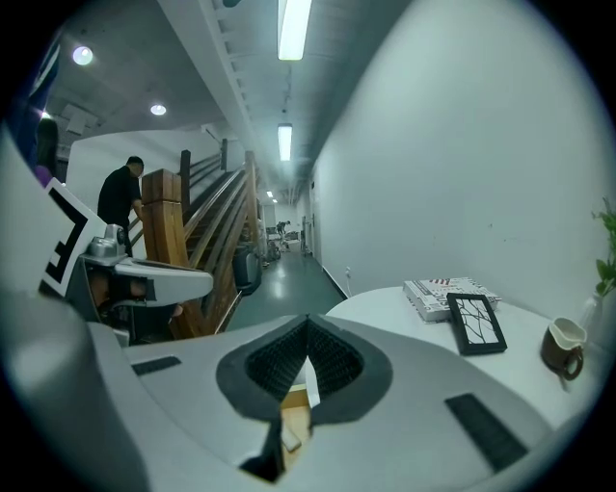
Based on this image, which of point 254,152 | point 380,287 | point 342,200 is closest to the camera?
point 380,287

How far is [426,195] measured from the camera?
0.53 m

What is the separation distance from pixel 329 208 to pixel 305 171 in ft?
7.40

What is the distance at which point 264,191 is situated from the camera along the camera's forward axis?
4.12 m

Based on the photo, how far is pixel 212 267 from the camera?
3.406 ft

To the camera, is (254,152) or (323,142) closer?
(323,142)

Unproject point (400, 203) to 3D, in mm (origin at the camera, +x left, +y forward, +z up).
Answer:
(-514, 712, 236)

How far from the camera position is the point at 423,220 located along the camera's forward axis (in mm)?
569

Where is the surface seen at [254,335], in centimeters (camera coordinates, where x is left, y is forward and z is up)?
(3.2, 7.6, -5.4)

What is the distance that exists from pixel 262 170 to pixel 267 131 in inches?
54.00

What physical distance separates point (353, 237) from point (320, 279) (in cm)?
121.9

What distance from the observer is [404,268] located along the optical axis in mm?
721

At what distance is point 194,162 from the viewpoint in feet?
8.22

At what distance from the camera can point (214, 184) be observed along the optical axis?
10.561ft

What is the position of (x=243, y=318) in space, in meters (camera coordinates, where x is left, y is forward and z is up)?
(0.707, 1.424, -0.792)

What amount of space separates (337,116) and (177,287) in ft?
6.71

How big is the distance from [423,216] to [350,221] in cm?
84.7

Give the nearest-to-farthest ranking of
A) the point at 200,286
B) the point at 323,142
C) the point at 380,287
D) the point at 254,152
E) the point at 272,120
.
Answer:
the point at 200,286, the point at 380,287, the point at 272,120, the point at 323,142, the point at 254,152

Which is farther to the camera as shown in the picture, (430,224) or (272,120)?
(272,120)

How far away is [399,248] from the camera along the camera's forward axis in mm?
756

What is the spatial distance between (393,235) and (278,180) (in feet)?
13.34

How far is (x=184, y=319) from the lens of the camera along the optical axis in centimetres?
57.1

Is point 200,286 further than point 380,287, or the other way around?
point 380,287
